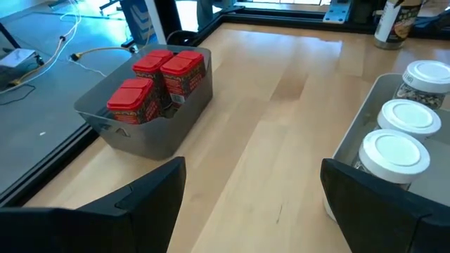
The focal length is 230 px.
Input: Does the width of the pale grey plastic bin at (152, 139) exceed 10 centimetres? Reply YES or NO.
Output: YES.
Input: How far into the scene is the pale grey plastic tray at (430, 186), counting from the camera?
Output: 26.5 centimetres or so.
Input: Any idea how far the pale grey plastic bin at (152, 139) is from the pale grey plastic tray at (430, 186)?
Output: Roughly 34.4 centimetres in a straight line.
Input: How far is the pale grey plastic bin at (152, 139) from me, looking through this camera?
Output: 29.9 centimetres or so.
